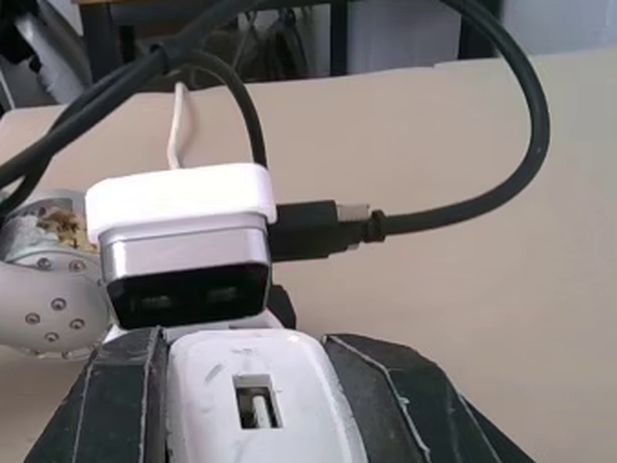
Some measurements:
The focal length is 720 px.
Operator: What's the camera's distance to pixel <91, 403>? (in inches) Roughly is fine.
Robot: About 3 inches from the camera.
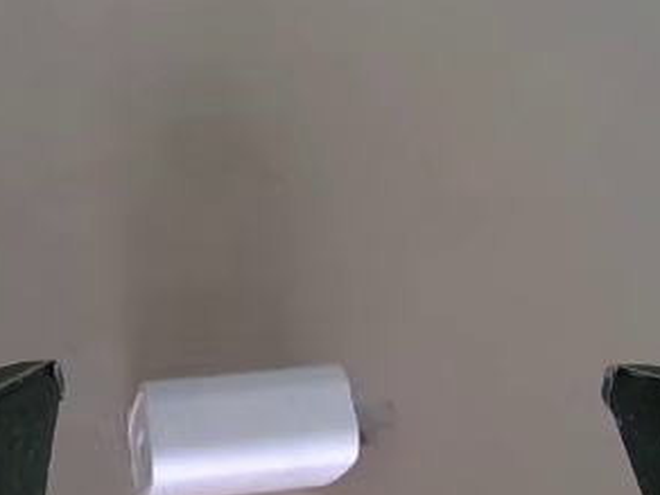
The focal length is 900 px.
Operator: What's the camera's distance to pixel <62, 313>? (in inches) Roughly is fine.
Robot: About 9 inches from the camera.
